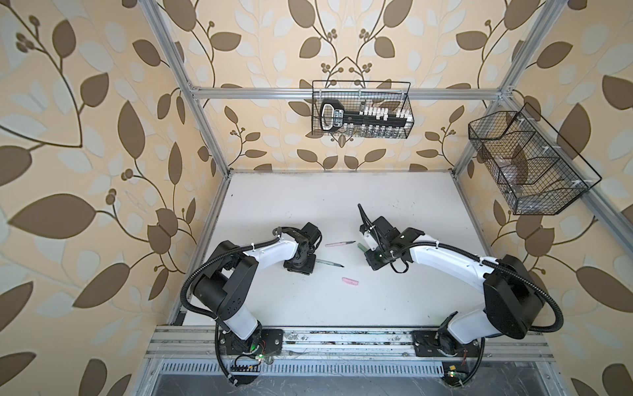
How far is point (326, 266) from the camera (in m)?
0.914
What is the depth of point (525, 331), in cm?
42.1
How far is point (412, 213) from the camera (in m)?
1.074
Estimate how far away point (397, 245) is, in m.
0.619
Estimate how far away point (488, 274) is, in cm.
45.7
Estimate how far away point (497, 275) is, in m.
0.468
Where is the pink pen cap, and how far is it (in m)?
(344, 280), 0.877 m
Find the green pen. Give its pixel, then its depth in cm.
(328, 263), 91.3 cm
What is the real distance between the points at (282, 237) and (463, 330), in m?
0.507
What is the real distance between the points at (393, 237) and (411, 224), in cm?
37.3
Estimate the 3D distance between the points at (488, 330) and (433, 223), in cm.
54.8
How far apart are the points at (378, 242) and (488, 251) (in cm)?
61.6
